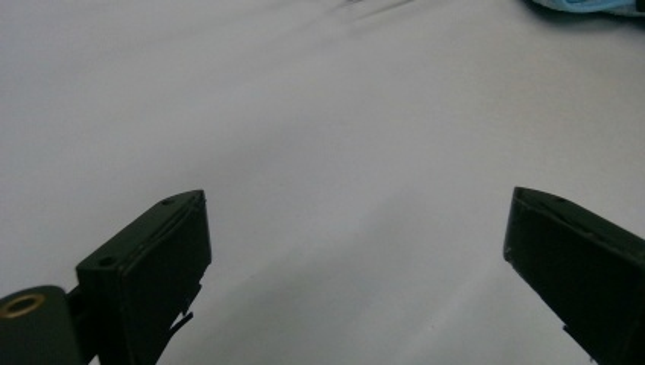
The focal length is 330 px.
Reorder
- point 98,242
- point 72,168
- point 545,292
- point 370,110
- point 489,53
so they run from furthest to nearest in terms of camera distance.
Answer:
1. point 489,53
2. point 370,110
3. point 72,168
4. point 98,242
5. point 545,292

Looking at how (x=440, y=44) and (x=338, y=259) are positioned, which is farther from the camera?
(x=440, y=44)

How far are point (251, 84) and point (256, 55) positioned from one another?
0.096 ft

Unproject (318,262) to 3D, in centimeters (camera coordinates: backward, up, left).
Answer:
(-13.9, -3.3, 0.2)

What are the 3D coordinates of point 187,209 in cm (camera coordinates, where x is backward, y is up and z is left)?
(-8.1, -0.6, 3.3)

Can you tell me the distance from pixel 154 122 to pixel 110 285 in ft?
0.467

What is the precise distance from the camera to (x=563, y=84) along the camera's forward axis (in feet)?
0.718

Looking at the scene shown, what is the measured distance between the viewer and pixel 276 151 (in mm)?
172

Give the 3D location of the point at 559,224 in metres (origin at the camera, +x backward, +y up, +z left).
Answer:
(-0.074, -0.009, -0.053)

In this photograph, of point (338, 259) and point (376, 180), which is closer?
point (338, 259)

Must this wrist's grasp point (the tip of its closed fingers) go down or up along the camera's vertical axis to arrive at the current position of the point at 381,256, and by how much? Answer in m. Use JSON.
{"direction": "down", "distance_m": 0.024}

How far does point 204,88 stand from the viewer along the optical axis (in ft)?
0.642

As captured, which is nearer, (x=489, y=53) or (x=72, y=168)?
(x=72, y=168)

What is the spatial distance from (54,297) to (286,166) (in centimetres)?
11.7

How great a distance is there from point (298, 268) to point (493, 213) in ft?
0.316

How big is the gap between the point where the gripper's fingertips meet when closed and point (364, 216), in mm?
41

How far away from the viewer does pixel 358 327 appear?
125 millimetres

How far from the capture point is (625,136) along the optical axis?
194mm

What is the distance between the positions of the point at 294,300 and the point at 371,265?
0.116 feet

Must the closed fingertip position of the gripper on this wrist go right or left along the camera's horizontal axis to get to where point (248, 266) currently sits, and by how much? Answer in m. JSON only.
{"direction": "left", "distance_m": 0.040}

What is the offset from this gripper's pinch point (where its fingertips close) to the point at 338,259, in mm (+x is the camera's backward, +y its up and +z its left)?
(-26, -25, 3)

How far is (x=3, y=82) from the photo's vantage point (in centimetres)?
18.8

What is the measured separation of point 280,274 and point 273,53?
0.150 meters

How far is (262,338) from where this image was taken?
0.121 meters

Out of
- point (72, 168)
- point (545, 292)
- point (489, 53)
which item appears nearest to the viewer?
point (545, 292)

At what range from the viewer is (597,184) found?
172 millimetres

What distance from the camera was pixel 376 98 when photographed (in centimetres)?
20.0
